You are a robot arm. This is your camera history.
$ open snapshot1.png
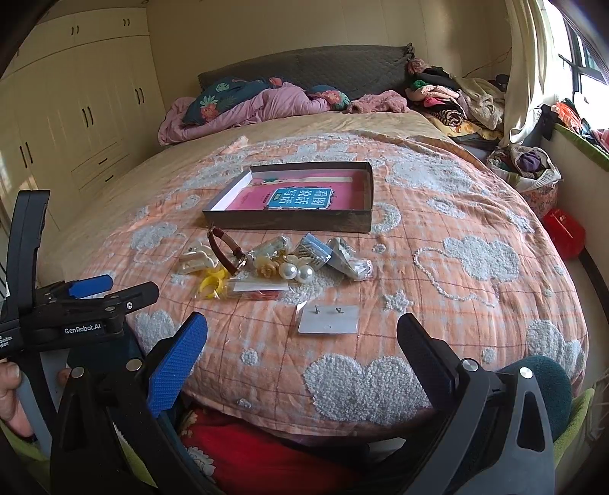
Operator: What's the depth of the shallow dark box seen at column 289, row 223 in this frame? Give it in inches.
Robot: approx. 14.9 inches
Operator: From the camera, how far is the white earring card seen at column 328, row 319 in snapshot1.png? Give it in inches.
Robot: approx. 9.9 inches
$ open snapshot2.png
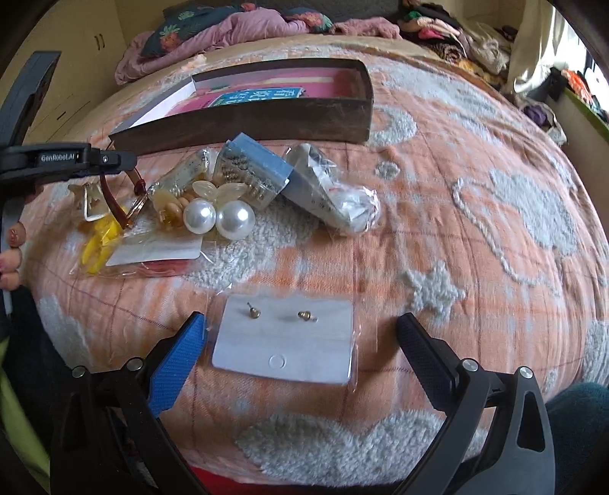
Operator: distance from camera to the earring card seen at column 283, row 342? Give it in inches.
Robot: approx. 3.9 inches
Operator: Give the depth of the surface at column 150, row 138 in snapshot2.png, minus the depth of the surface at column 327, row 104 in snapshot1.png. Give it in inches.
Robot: -49.2 inches
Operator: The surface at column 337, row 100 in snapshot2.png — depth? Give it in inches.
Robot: approx. 6.0 inches
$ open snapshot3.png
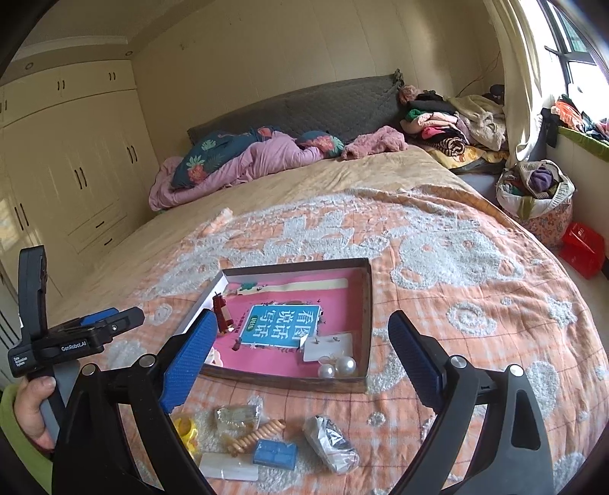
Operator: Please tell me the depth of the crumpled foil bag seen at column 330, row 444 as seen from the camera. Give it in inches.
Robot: approx. 6.7 inches
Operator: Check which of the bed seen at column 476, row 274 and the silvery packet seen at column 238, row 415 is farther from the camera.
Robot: the bed
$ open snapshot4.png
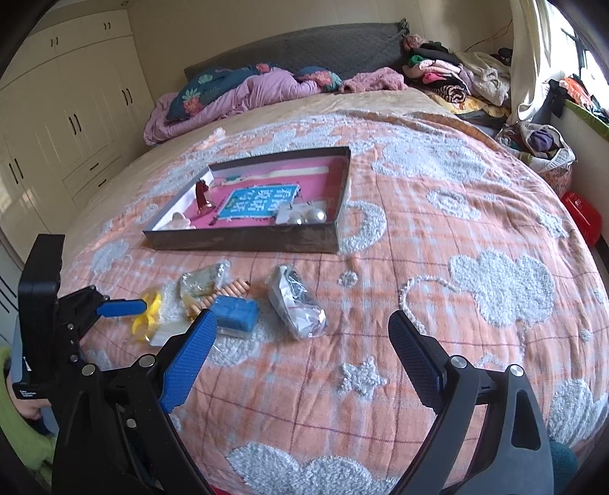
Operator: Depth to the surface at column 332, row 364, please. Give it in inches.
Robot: approx. 6.6 inches
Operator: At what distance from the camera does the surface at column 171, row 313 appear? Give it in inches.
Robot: approx. 9.4 inches
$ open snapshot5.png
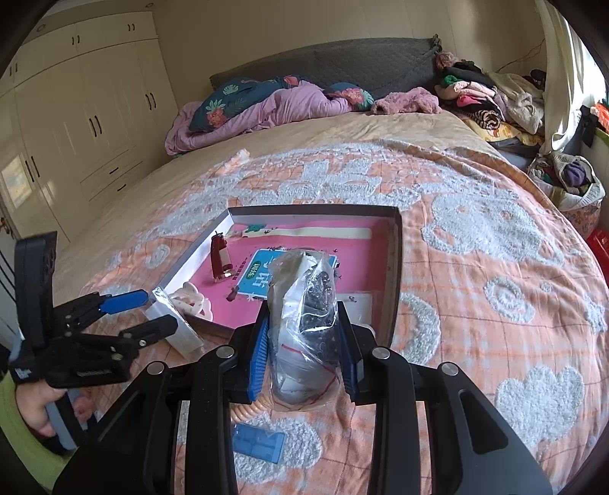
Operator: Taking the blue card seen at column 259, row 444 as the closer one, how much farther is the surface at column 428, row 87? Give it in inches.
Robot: approx. 46.1 inches
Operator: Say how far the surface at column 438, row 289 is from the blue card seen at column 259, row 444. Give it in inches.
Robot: approx. 9.4 inches
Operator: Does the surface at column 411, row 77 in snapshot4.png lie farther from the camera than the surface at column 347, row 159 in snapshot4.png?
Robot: yes
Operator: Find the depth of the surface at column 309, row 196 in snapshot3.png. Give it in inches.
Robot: approx. 34.7 inches
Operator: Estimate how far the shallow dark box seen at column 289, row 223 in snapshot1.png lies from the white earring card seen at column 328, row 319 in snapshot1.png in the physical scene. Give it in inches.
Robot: approx. 7.2 inches
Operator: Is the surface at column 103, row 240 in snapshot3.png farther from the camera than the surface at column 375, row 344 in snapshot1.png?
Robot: yes
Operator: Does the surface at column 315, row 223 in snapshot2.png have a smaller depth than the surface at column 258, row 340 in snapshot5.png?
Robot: no
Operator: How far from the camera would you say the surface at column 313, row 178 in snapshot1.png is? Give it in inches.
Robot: approx. 21.1 inches
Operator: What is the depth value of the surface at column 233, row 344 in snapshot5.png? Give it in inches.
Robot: approx. 3.4 inches
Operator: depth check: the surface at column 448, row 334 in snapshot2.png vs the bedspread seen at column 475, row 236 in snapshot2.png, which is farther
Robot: the bedspread seen at column 475, row 236 in snapshot2.png
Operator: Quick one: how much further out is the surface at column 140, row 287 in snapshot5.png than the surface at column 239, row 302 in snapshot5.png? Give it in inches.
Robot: approx. 2.7 inches
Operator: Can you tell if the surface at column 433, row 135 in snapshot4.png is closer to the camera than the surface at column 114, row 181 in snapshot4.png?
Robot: yes
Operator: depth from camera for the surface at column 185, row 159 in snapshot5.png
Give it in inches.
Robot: approx. 50.1 inches
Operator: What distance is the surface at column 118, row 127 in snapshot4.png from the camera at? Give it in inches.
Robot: approx. 66.5 inches
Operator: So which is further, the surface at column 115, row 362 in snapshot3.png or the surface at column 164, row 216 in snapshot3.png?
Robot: the surface at column 164, row 216 in snapshot3.png
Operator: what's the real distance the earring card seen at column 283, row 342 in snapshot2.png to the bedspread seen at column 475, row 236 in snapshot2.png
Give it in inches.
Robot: approx. 5.3 inches
